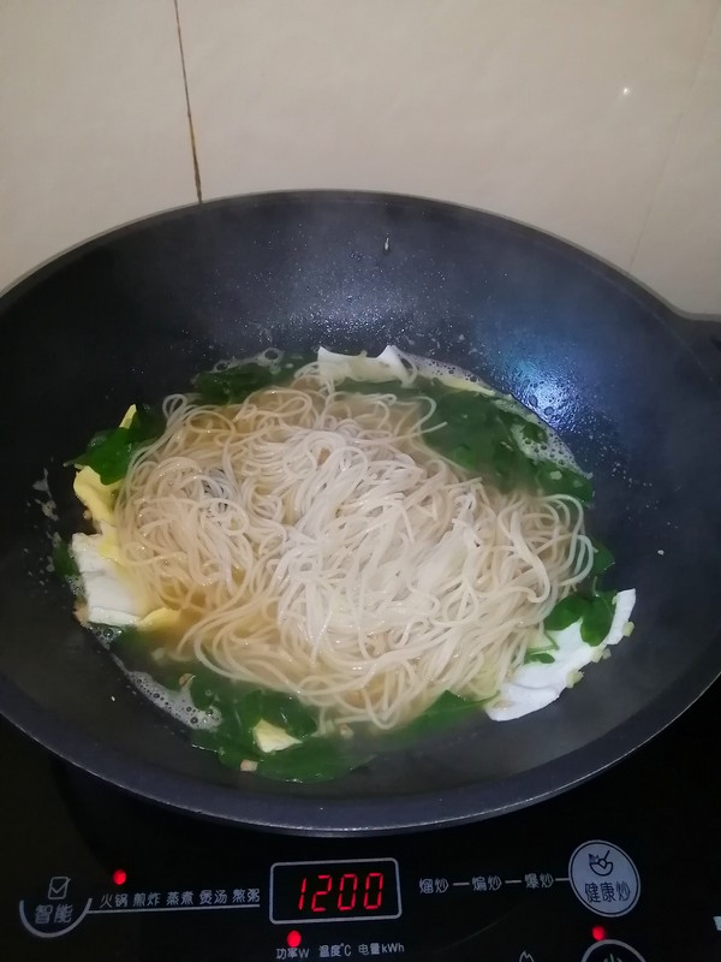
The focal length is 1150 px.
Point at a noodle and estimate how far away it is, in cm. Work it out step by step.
Position in the image: (343, 552)
Endpoints: (123, 491), (548, 610)
Apparent size = √((548 − 123)² + (610 − 491)²) = 441 px
True size ≈ 18.5 cm
Distance = focal length × true size / apparent size = 1150 × 18.5 / 441 = 48.2 cm
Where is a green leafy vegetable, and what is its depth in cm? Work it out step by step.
Position in the image: (486, 435)
Endpoints: (349, 378), (591, 496)
Apparent size = √((591 − 349)² + (496 − 378)²) = 269 px
True size ≈ 12.3 cm
Distance = focal length × true size / apparent size = 1150 × 12.3 / 269 = 52.6 cm
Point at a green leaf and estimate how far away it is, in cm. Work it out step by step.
Position in the image: (246, 378)
Endpoints: (196, 392), (315, 356)
Apparent size = √((315 − 196)² + (392 − 356)²) = 124 px
True size ≈ 5.8 cm
Distance = focal length × true size / apparent size = 1150 × 5.8 / 124 = 53.8 cm
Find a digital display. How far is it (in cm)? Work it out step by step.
Position in the image: (334, 890)
Endpoints: (270, 894), (399, 888)
Apparent size = √((399 − 270)² + (894 − 888)²) = 129 px
True size ≈ 4.3 cm
Distance = focal length × true size / apparent size = 1150 × 4.3 / 129 = 38.3 cm
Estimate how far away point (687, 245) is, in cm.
52.5
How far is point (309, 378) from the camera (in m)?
0.542
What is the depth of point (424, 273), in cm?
52.5
